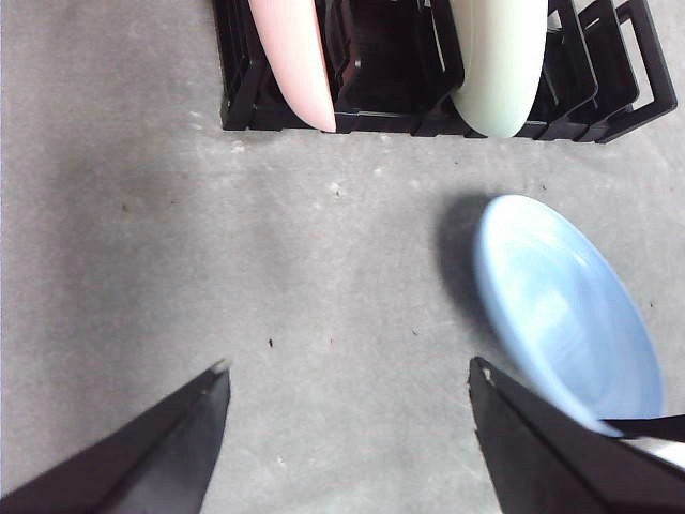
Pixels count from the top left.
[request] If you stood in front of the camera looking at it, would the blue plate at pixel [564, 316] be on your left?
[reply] yes
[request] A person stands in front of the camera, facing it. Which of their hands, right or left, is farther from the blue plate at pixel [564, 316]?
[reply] right
